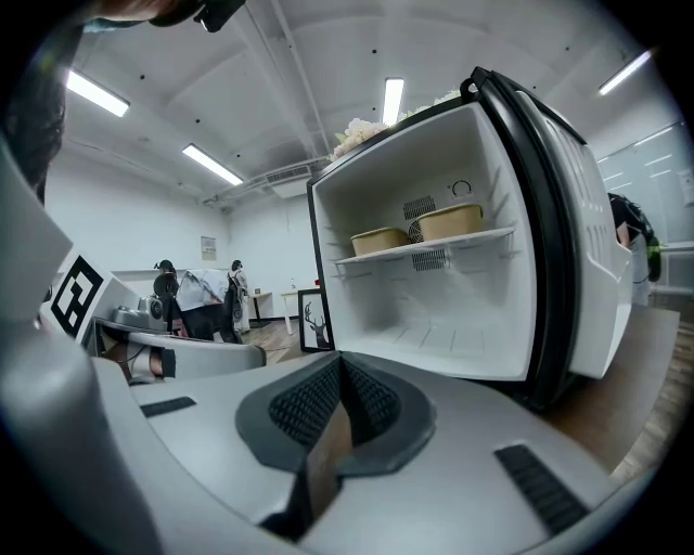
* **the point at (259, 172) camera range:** 10.2 ft.
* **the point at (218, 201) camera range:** 10.2 ft.
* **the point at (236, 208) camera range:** 12.6 ft.
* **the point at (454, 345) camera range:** 0.9 ft.
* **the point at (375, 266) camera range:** 1.7 ft.
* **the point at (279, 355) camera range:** 6.6 ft.
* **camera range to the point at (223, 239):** 12.2 ft.
